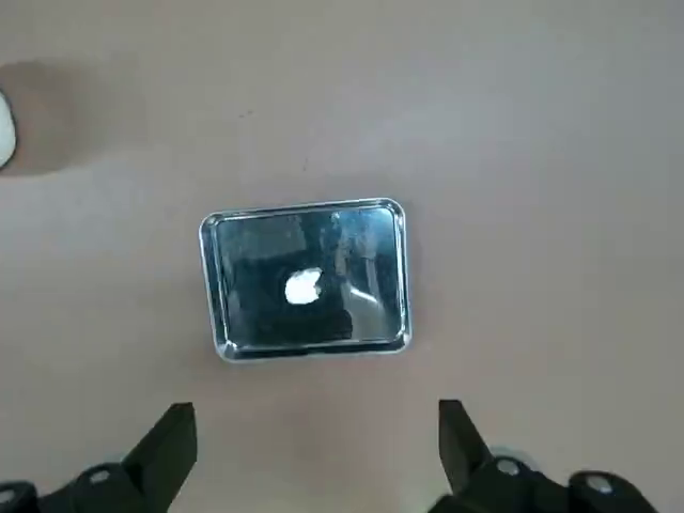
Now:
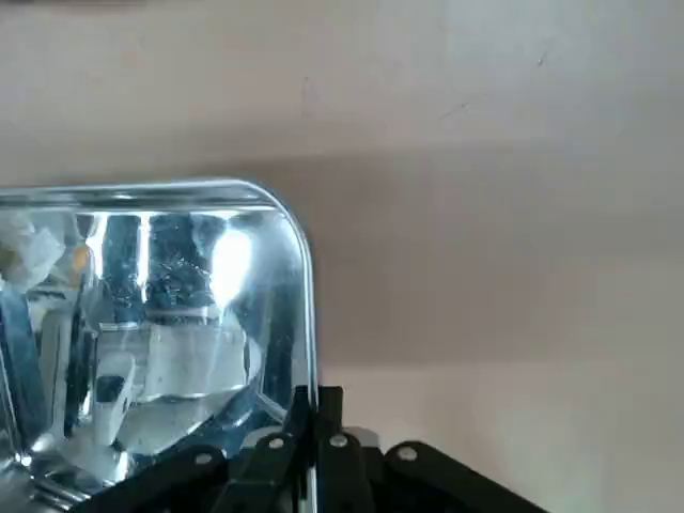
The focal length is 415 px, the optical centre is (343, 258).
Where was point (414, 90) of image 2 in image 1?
[225, 197]
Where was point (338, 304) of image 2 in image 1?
[203, 348]
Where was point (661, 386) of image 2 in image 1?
[466, 395]
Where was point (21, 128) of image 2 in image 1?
out of view
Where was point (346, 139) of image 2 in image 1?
[189, 232]
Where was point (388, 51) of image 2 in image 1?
[205, 177]
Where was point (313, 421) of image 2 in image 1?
on the gripper
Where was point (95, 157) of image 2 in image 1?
[34, 261]
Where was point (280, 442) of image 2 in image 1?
on the gripper
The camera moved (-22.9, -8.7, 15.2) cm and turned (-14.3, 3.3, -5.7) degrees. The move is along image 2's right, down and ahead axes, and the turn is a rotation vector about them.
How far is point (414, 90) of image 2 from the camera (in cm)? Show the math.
Same point in image 1: (225, 197)
Lens distortion: small
Corrected for the turn = (225, 197) rotated by (14.3, -3.3, 5.7) degrees = (201, 68)
Parallax in x = 201 - 414 = -213 px
Pixels from centre = 201 - 343 = -142 px
Depth = (focal length × move right - pixels from centre × move ahead) / parallax = (415 × (-22.9) - (-142) × 15.2) / (-213) = (-9503.5 - (-2158.4)) / (-213) = -7345.1 / (-213) = 34.5 cm
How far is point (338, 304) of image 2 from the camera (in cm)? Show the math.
Same point in image 1: (203, 348)
Lens distortion: small
Corrected for the turn = (203, 348) rotated by (14.3, -3.3, 5.7) degrees = (175, 228)
Parallax in x = 175 - 338 = -163 px
Pixels from centre = 175 - 343 = -168 px
Depth = (focal length × move right - pixels from centre × move ahead) / parallax = (415 × (-22.9) - (-168) × 15.2) / (-163) = (-9503.5 - (-2553.6)) / (-163) = -6949.9 / (-163) = 42.6 cm
